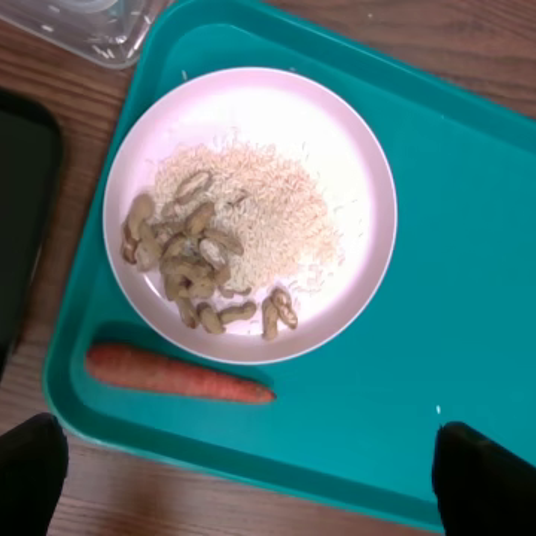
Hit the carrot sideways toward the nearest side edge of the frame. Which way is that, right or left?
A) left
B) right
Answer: A
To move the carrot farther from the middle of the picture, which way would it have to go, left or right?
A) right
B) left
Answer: B
